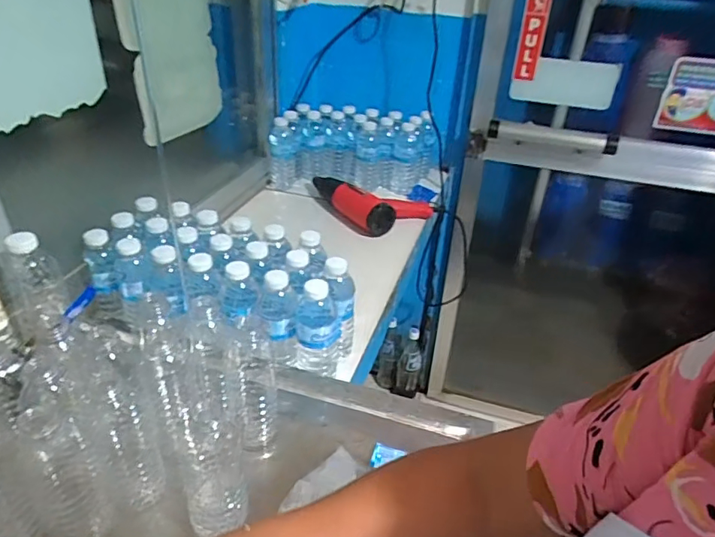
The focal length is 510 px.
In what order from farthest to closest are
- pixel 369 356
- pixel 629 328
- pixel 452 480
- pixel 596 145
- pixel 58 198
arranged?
pixel 629 328 → pixel 596 145 → pixel 58 198 → pixel 369 356 → pixel 452 480

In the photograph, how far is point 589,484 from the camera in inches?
11.68

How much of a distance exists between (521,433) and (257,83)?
1.11 m

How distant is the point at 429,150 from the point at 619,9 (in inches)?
44.05

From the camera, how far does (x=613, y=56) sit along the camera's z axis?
6.485 ft

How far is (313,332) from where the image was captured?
2.196 feet

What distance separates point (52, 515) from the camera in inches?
19.47

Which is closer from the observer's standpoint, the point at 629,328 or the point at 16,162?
the point at 16,162

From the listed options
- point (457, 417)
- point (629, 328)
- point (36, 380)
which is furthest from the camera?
point (629, 328)

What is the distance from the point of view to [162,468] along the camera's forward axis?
56.5cm

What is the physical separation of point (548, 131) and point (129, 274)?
1.02 metres

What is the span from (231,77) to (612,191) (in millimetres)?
1641

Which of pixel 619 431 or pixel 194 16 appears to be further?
pixel 194 16

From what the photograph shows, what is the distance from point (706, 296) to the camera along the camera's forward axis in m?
1.84

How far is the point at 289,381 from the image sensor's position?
27.03 inches

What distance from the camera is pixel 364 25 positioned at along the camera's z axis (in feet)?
3.96

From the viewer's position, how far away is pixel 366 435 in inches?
25.21

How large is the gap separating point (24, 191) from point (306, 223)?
1.906 feet

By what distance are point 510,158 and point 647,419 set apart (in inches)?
42.74

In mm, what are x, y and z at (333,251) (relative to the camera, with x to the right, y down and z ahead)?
(-58, -42, 1255)

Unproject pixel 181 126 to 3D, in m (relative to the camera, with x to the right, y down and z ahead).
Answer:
(-0.327, -0.263, 0.945)

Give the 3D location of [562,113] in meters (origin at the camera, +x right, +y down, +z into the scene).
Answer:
(0.531, -0.403, 1.323)
